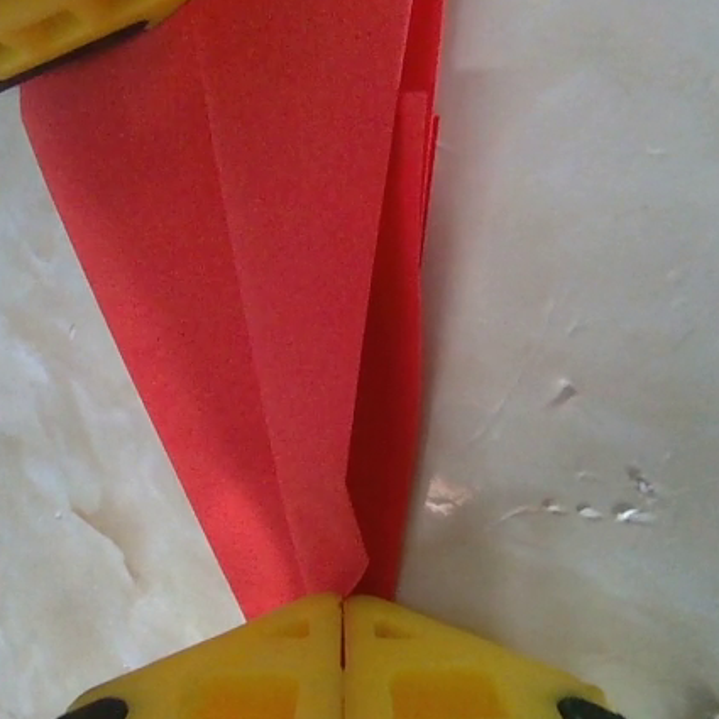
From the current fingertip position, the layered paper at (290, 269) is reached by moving 1cm left, 5cm up and 2cm forward.
